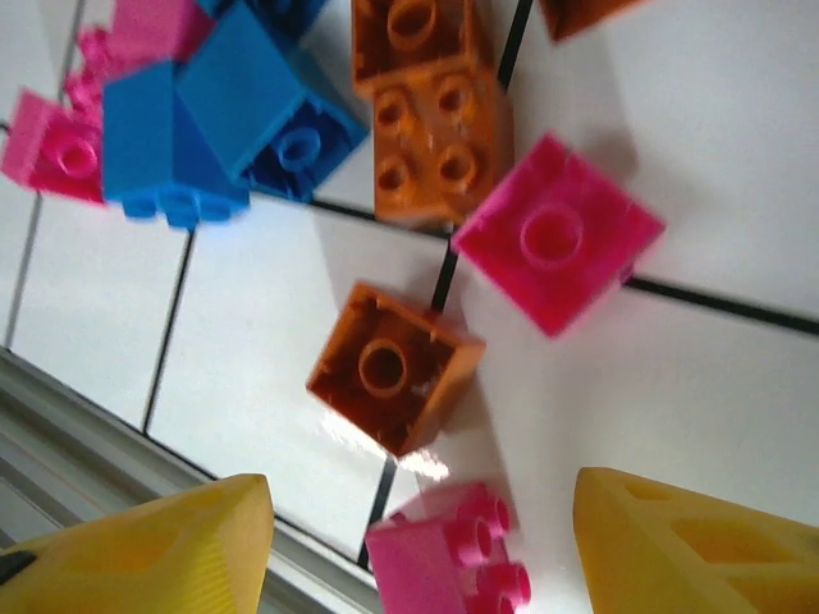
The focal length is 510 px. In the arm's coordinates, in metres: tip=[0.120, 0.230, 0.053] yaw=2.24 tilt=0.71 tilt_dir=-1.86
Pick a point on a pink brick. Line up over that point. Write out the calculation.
Pink brick: at (447, 563)
Spot straight below the gripper: (491, 458)
Gap right in the picture ≈ -0.003 m
Gap up in the picture ≈ -0.018 m
Picture right, in the arm's axes = (cos(yaw), sin(yaw)) = (cos(2.24), sin(2.24)) = (-0.620, 0.784)
Picture up, in the arm's axes = (-sin(yaw), cos(yaw)) = (-0.784, -0.620)
Move = gap right × picture right + gap up × picture up = -0.003 × (-0.620, 0.784) + (-0.018) × (-0.784, -0.620) = (0.016, 0.009) m
Target = tip + move = (0.120, 0.230) + (0.016, 0.009) = (0.136, 0.239) m
Length of the move = √(0.016² + 0.009²) = 0.018 m
Lined up to begin with (within 0.02 m)? 0.018 < 0.02, so yes
